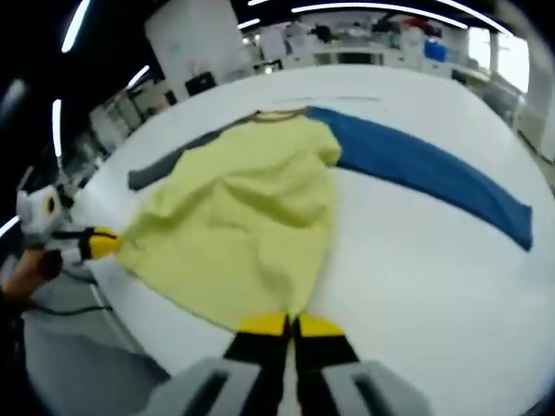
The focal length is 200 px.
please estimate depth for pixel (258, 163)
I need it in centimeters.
Somewhere near 24.8 centimeters.
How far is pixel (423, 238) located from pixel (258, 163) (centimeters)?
Straight line: 20.8 centimeters.
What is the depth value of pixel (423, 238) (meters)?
Depth: 0.142 meters.
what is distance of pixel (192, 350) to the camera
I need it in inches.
Maybe 5.1 inches.
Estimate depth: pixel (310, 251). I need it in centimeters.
It's roughly 15.2 centimeters from the lens.
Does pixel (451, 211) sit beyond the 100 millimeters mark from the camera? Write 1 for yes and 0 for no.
1
